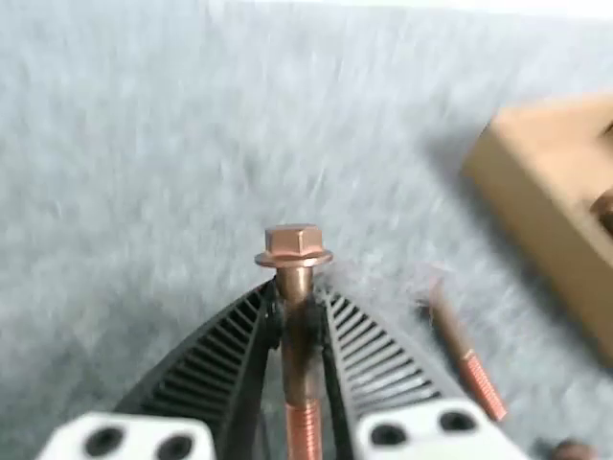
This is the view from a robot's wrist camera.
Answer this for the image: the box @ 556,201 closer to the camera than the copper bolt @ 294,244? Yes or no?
no
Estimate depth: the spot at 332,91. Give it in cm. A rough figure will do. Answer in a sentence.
The spot at 332,91 has a depth from the camera of 30 cm.
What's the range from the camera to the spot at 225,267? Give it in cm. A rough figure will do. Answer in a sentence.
In this image, the depth of the spot at 225,267 is roughly 20 cm.
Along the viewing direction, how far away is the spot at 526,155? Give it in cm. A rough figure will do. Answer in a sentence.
The distance from the camera to the spot at 526,155 is 23 cm.
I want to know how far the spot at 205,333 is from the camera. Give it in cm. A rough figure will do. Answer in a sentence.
Looking through the camera, the spot at 205,333 is about 11 cm away.
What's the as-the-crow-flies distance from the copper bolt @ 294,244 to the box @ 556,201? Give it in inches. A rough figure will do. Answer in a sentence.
A string stretched from the copper bolt @ 294,244 to the box @ 556,201 would measure 6 in.
